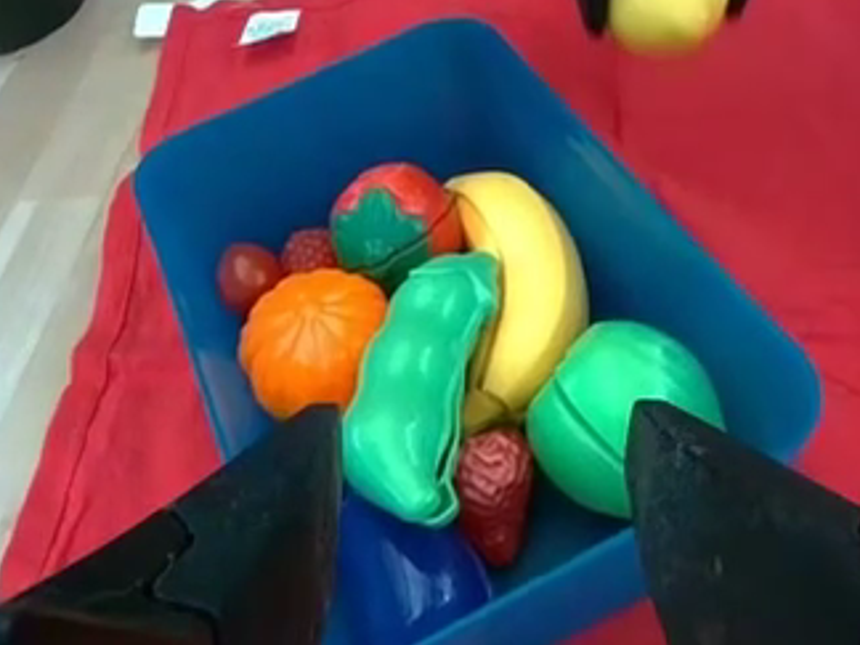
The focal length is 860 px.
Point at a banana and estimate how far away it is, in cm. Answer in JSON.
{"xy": [540, 274], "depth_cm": 25.8}
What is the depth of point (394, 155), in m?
0.313
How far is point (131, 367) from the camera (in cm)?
31.1
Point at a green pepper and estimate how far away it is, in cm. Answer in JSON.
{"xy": [426, 380], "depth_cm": 22.0}
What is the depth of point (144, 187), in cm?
27.3
